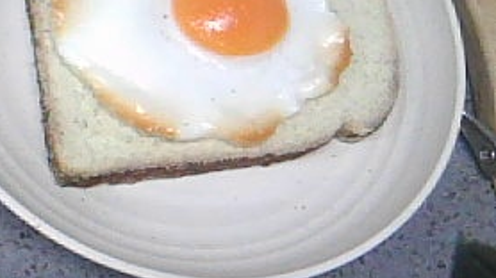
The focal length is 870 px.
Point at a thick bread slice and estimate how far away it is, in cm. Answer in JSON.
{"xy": [91, 148], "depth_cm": 28.4}
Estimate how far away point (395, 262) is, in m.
0.307
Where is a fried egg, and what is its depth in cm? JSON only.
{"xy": [198, 32], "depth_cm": 30.3}
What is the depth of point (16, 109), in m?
0.299
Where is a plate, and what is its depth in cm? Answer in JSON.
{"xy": [282, 221], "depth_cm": 29.8}
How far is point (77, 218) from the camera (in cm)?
28.1
